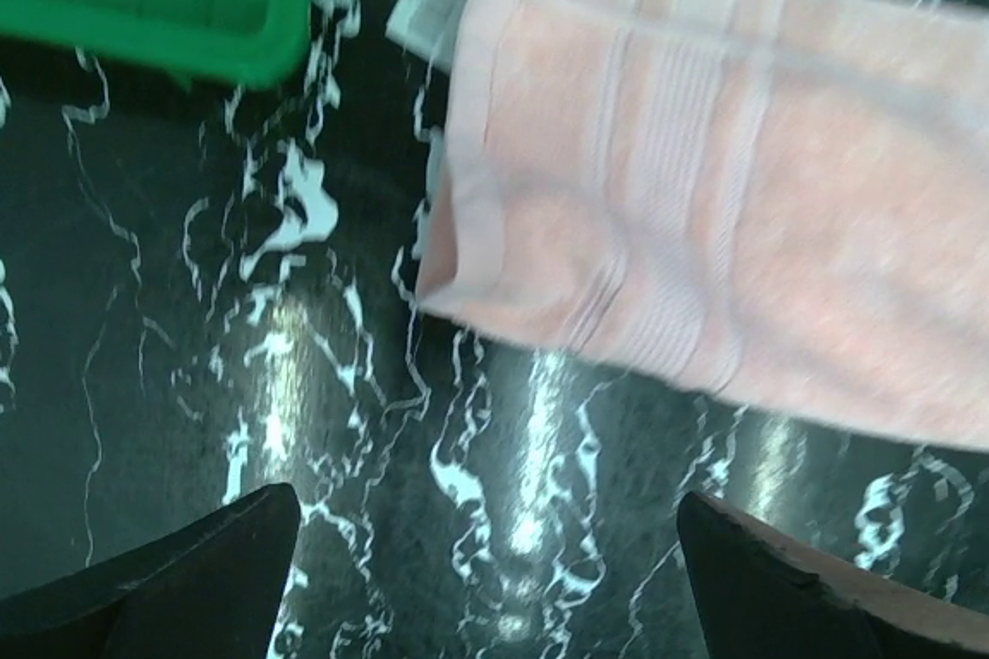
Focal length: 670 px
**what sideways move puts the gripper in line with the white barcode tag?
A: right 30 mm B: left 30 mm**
B: left 30 mm

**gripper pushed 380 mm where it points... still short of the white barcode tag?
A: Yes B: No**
B: No

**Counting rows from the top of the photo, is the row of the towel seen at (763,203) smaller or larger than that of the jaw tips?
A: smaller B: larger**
A: smaller

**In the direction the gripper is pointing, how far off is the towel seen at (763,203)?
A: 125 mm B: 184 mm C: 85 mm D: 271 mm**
B: 184 mm

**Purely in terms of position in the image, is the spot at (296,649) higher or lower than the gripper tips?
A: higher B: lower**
B: lower

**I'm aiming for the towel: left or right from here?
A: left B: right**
B: right

